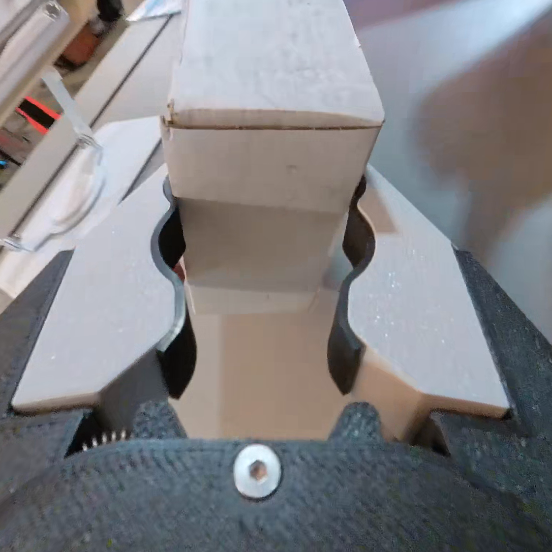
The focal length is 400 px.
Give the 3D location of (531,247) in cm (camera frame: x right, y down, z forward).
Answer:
(10.1, -1.4, 16.2)

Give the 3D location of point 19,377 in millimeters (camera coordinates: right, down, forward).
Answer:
(-42, 15, 68)

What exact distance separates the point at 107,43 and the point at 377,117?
461.4cm

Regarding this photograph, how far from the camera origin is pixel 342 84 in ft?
0.304

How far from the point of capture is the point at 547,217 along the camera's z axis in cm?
16.2

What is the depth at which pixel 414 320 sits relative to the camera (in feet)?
0.259

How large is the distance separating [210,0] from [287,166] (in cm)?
6.1

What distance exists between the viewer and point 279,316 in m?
0.215

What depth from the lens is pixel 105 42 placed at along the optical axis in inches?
144.82

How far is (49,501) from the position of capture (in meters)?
0.053

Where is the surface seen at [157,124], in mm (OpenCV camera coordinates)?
(-126, -164, 394)

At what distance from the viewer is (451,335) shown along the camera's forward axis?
7.7 centimetres

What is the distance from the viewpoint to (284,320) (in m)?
0.213

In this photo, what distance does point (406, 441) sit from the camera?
2.92 inches
